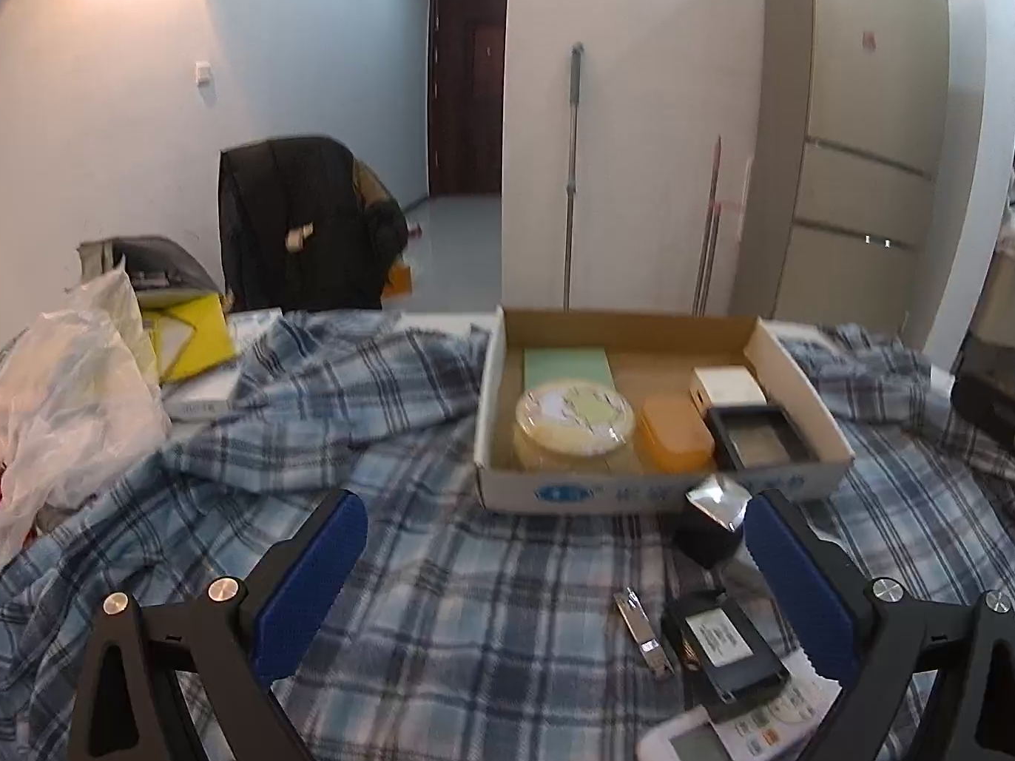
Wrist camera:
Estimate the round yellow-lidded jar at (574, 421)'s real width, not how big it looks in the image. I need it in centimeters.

roughly 6.8 cm

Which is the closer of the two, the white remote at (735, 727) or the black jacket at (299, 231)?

I'd say the white remote.

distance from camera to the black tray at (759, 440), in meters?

I'd say 0.312 m.

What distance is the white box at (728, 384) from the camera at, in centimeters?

Looks like 33.7 cm.

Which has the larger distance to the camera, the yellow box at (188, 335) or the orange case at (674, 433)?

Farther: the yellow box

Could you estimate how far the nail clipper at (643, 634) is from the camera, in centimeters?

Roughly 18.7 cm.

